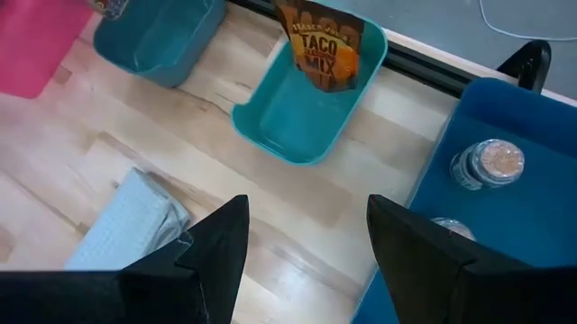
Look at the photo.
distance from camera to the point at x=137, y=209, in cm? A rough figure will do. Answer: 32 centimetres or so.
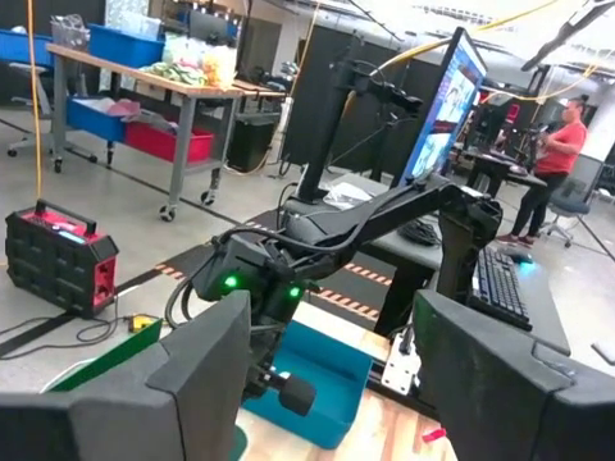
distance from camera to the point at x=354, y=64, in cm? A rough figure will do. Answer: 109 centimetres or so.
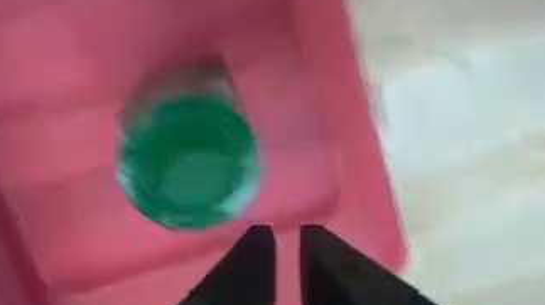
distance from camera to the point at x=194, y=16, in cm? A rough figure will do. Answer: 26 centimetres or so.
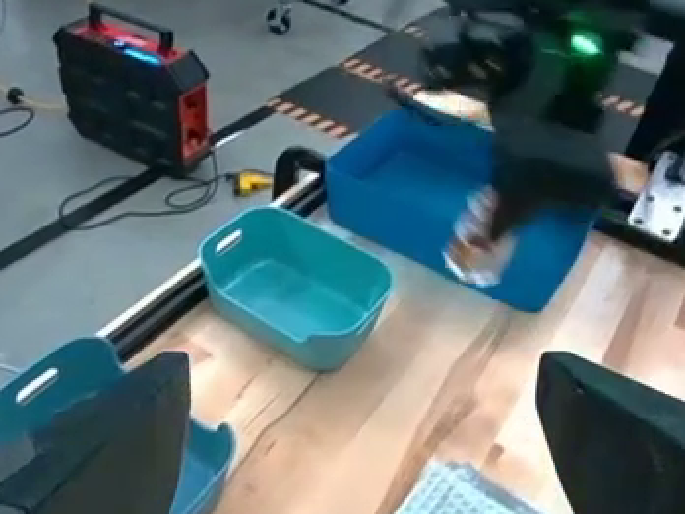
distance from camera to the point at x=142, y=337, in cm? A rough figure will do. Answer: 52 centimetres or so.
